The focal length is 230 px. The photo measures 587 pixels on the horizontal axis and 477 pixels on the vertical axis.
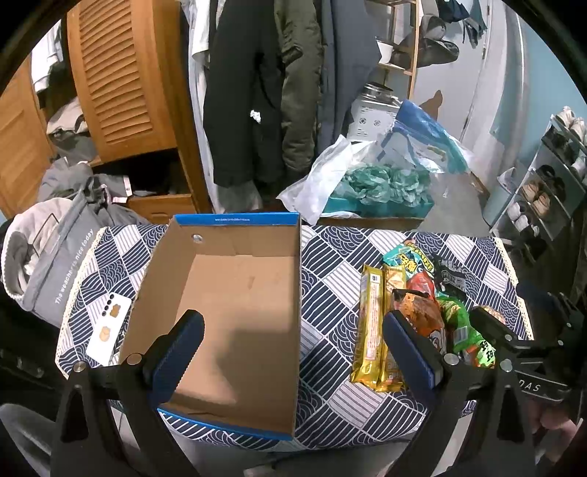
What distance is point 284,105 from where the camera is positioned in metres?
0.462

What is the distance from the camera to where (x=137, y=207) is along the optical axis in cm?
80.0

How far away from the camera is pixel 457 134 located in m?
1.310

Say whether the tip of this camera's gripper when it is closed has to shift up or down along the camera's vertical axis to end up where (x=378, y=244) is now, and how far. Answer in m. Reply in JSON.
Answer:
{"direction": "up", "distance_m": 0.041}

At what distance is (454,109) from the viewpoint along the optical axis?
1147 mm

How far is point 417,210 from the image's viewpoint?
1.899 feet

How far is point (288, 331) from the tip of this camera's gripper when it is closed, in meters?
0.233

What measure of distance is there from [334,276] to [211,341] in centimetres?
24.2

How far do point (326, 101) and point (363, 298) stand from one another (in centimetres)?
45.7

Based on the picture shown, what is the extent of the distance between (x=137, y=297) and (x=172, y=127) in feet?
1.807

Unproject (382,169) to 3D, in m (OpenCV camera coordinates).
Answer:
(0.247, -0.214, 0.556)

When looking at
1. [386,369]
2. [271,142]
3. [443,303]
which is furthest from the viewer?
[271,142]

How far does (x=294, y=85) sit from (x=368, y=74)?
192 mm

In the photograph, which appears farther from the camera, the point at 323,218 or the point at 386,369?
the point at 323,218

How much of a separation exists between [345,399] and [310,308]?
0.159 meters

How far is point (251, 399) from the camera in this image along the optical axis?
271mm

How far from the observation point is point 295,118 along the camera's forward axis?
18.23 inches

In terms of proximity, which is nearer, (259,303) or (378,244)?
(259,303)

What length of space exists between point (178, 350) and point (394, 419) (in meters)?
0.335

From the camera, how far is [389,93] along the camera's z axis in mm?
639

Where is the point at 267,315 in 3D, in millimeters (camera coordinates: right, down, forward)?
(-40, 112, 360)

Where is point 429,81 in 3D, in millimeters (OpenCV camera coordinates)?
(961, -1165, 1029)

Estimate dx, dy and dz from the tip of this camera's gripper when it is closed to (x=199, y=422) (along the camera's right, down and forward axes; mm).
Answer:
(-95, 145, 35)

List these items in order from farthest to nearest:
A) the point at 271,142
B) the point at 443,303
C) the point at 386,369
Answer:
the point at 271,142 → the point at 443,303 → the point at 386,369

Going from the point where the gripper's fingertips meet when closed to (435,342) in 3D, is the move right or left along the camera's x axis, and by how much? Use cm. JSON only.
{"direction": "right", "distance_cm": 18.8}

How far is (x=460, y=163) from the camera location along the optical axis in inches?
15.30

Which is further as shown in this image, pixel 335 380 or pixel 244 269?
pixel 244 269
